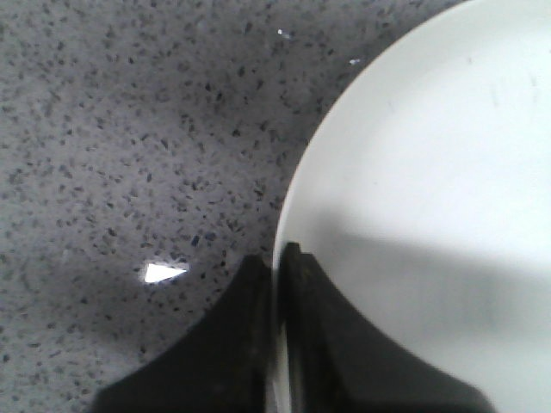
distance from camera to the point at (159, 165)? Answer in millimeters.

The camera is separated from the point at (159, 165) by 138 mm.

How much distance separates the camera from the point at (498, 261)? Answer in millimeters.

The distance from the camera to the point at (498, 261) is 137 mm.

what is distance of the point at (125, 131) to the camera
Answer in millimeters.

The range from the camera to the point at (125, 131) is 138 mm.

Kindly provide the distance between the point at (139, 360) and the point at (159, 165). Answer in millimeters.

The 3D distance between the point at (139, 360) and the point at (159, 165) comes to 63 mm.

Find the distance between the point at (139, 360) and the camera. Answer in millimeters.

Seen from the camera, the point at (139, 360) lies at a depth of 137 mm.

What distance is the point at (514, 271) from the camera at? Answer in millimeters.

Judging by eye, the point at (514, 271) is 137 mm from the camera.

